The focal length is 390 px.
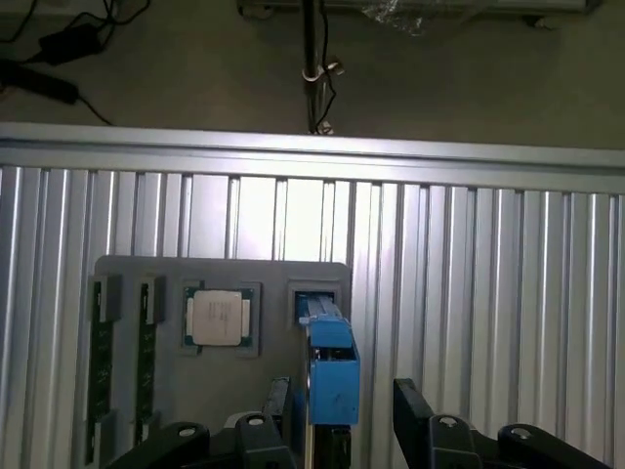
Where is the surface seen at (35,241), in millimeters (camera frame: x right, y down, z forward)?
(-229, 2, 315)

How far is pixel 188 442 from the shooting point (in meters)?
0.089

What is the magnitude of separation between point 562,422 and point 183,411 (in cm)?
30.7

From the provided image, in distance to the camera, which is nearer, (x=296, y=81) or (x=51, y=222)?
(x=51, y=222)

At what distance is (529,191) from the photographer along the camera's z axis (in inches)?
12.61

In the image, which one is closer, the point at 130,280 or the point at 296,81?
the point at 130,280

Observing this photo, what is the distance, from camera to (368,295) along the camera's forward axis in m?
0.314

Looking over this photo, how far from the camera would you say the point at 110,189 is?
31.7cm

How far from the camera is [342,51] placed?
3.805ft

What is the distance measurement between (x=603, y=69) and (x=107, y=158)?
1448 mm

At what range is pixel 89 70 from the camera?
3.799 feet

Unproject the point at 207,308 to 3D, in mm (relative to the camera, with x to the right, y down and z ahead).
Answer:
(-79, 53, 292)

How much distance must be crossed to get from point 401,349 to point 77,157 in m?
0.311

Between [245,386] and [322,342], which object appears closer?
[322,342]

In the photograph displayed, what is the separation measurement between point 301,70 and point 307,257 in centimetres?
99.8

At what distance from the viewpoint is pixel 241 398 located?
30.2 cm

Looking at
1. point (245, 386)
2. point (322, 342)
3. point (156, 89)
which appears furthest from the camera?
point (156, 89)

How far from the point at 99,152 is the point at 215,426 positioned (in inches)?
9.55

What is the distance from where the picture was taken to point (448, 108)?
1.154m

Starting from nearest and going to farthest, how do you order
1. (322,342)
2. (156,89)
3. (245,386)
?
1. (322,342)
2. (245,386)
3. (156,89)

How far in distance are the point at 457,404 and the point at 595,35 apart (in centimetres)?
139.6

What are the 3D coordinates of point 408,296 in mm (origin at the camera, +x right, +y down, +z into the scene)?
(79, 47, 314)

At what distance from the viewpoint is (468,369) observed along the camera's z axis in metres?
0.312
